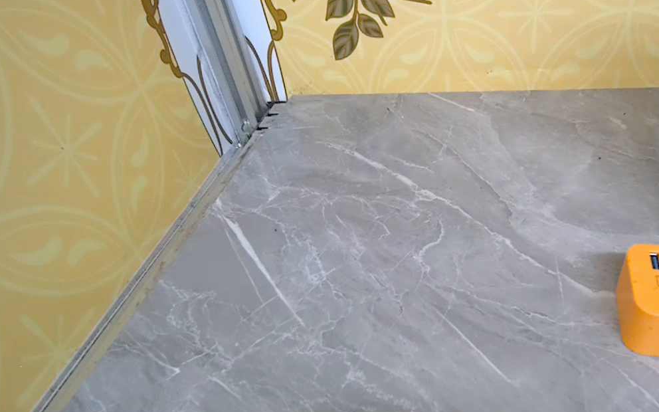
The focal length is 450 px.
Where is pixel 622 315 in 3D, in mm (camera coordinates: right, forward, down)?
(157, 207, 55)

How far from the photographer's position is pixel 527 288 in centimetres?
24.9

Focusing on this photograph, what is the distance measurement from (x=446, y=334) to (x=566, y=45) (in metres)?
0.343

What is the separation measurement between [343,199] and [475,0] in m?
0.239

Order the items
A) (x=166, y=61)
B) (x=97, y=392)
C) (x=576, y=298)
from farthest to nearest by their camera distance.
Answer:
(x=166, y=61), (x=97, y=392), (x=576, y=298)

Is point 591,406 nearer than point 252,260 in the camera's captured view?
Yes

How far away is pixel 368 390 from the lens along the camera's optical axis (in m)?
0.227

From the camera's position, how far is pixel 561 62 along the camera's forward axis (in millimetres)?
437

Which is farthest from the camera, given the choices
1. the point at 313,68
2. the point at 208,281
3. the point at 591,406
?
the point at 313,68

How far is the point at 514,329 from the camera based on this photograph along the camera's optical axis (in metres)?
0.229

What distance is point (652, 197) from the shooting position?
0.914ft

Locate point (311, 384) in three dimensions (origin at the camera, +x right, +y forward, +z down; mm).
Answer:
(-8, 240, 89)

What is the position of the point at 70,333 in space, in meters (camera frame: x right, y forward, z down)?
(-0.172, 0.361, 0.085)

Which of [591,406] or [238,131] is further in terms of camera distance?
[238,131]

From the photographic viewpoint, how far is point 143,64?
44.1cm

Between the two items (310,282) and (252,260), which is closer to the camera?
(310,282)

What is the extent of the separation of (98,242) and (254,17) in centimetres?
26.4

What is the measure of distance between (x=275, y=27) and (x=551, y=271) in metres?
0.386

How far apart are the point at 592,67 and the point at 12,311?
514mm

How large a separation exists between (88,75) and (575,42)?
0.425m

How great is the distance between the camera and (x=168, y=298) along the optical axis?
1.051 feet

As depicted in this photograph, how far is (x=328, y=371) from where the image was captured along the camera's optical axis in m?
0.244

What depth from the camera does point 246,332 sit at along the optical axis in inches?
11.07
